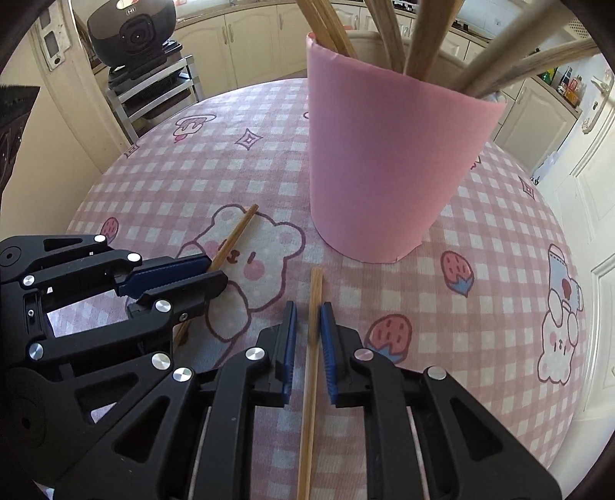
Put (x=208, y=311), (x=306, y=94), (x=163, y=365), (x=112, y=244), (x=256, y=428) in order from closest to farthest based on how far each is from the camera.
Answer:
(x=163, y=365), (x=256, y=428), (x=208, y=311), (x=112, y=244), (x=306, y=94)

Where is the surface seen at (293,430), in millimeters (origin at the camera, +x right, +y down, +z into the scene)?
(-7, 92, 97)

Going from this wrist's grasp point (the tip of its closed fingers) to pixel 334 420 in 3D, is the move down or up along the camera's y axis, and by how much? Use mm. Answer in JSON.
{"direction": "down", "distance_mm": 51}

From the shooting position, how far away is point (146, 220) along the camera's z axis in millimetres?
156

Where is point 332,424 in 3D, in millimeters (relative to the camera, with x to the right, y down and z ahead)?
(13, 89, 98)

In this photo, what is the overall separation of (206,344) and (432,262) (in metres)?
0.146

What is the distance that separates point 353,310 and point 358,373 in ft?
0.176

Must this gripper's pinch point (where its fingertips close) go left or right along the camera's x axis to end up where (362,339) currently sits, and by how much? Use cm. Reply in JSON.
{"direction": "right", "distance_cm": 2.9}

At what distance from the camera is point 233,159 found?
18.1cm

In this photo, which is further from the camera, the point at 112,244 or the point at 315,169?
the point at 112,244

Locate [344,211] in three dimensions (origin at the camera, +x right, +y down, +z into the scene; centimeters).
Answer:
(1.8, -1.8, 10.9)

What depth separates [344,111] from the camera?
0.065 meters

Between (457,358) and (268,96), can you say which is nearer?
(457,358)

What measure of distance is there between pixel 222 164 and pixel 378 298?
0.512 ft

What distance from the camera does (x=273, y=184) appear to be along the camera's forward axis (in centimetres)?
16.7

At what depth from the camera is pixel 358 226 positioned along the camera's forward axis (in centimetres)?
11.2

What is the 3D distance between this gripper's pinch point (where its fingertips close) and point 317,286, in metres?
0.017

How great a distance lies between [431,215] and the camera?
10.0cm

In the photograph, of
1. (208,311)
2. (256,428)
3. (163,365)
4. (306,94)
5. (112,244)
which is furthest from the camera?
(306,94)

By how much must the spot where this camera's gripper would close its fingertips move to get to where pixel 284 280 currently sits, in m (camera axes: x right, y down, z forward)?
(-0.014, -0.019, 0.005)

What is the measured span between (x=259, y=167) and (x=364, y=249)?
10.5 cm

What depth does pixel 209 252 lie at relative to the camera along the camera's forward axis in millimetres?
143

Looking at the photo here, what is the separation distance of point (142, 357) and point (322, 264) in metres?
0.106

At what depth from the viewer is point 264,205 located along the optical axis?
158mm

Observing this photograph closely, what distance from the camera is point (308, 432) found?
0.311ft

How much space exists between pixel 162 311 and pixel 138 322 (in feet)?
0.042
